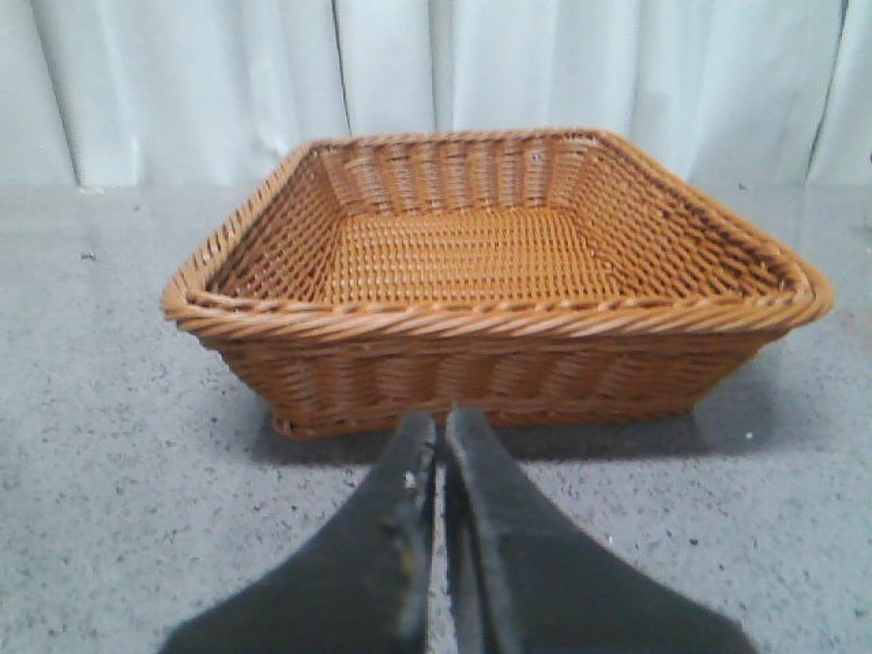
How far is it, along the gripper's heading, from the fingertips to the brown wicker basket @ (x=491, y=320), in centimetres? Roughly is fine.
The axial distance from the jaws to the brown wicker basket @ (x=491, y=320) is 11cm.
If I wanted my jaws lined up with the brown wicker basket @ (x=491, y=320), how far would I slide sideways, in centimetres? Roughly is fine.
Centering the tool tip on the brown wicker basket @ (x=491, y=320) calls for a sideways translation of 2cm right.
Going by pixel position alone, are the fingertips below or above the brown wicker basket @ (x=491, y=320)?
In the photo, the fingertips are below the brown wicker basket @ (x=491, y=320).
